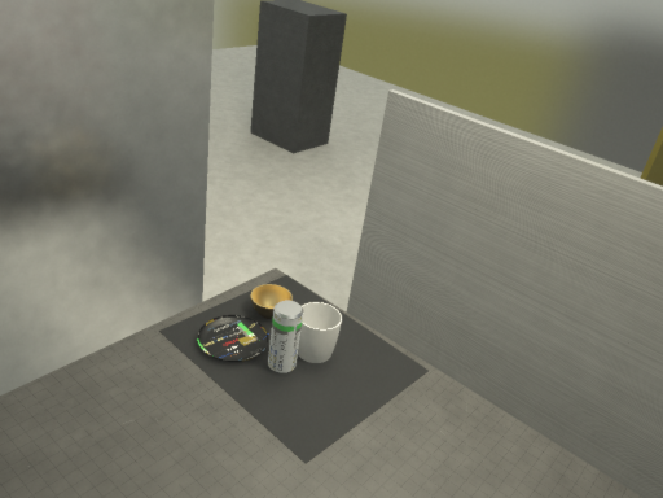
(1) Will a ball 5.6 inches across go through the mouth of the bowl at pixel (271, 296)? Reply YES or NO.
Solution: NO
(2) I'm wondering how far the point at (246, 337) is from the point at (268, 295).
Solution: 5.2 inches
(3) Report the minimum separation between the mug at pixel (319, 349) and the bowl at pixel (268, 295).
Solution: 1.0 inches
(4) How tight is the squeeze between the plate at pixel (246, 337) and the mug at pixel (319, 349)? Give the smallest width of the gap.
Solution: 1.3 inches
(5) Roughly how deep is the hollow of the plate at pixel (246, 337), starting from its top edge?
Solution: 0.4 inches
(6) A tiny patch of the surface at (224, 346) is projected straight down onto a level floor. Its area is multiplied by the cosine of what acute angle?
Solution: 0 degrees
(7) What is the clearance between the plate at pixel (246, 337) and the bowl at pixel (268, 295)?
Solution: 0.7 inches
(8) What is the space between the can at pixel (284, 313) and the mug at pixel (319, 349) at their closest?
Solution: 0.4 inches
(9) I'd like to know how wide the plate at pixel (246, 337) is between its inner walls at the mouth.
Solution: 5.3 inches
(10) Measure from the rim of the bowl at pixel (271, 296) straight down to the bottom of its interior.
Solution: 1.6 inches
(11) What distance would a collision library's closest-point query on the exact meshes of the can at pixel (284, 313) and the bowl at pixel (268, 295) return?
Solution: 3.6 inches
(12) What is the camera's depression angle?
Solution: 30 degrees
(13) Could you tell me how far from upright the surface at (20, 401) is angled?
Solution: 90 degrees
